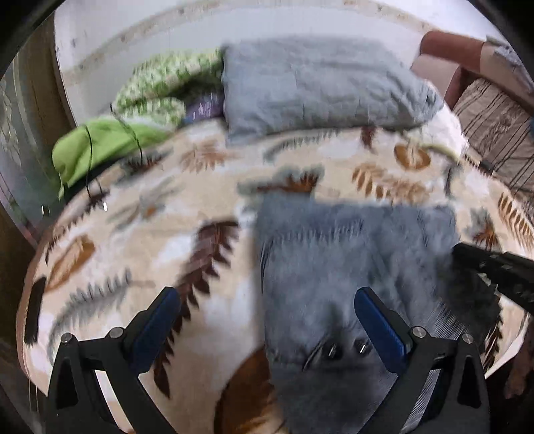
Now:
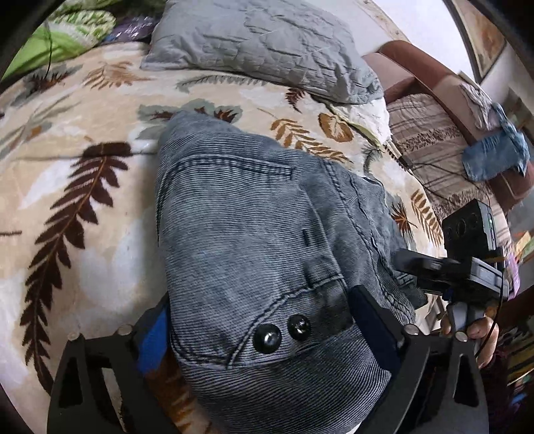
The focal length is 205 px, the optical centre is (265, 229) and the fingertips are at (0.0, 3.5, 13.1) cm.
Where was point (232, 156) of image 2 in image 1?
[309, 229]
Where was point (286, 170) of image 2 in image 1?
[354, 228]
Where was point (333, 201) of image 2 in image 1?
[397, 243]
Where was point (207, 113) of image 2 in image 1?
[294, 182]
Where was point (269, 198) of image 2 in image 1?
[340, 254]
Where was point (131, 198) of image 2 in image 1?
[243, 259]
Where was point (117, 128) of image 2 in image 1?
[223, 205]
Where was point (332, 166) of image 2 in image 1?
[399, 210]
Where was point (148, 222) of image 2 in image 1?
[256, 277]
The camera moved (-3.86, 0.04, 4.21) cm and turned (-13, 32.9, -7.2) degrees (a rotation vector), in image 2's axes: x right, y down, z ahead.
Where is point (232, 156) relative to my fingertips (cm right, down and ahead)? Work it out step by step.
Same point in image 1: (309, 229)
Lens distortion: small
With the camera's turn undone = (309, 229) rotated by (13, -32.9, 7.2) degrees = (189, 177)
Disparity in x = 189 - 232 = -43 px
Pixels from centre = 189 - 265 = -76 px
Depth = (focal length * move right - pixels from centre * move ahead) / disparity = (205 * (-3.86) - (-76) * 4.21) / (-43) = (-791.3 - (-319.96)) / (-43) = -471.34 / (-43) = 11.0 cm
Right of the camera ≈ -1.9 cm
Down from the camera ≈ -4.1 cm
Offset = (right, down, depth) - fingertips = (-1.9, -4.1, 11.0) - (0.0, 3.5, 13.1) = (-1.9, -7.6, -2.1) cm
If I closed now, would that point be between the fingertips? no
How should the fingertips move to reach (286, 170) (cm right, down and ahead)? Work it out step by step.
Same point in image 1: (354, 228)
Lens distortion: too large to triangulate
Depth ≈ 14.1 cm
Right of the camera ≈ 1.5 cm
Down from the camera ≈ -4.2 cm
Offset = (right, down, depth) - fingertips = (1.5, -4.2, 14.1) - (0.0, 3.5, 13.1) = (1.5, -7.7, 1.0) cm
If I closed now, would that point be between the fingertips? no
